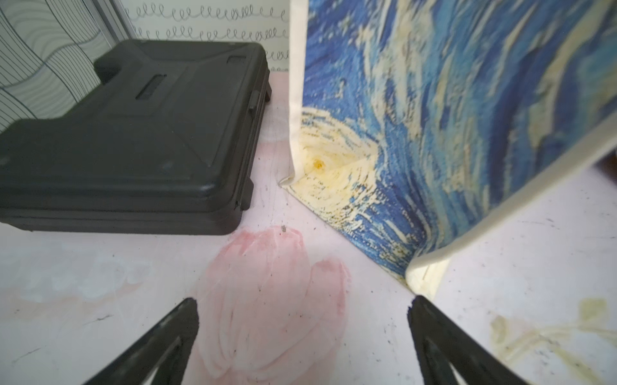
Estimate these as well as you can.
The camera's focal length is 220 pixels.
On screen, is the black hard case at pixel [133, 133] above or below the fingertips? above
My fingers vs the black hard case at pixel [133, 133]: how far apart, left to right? left 12.8 cm
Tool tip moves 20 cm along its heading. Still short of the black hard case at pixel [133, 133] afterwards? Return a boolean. false
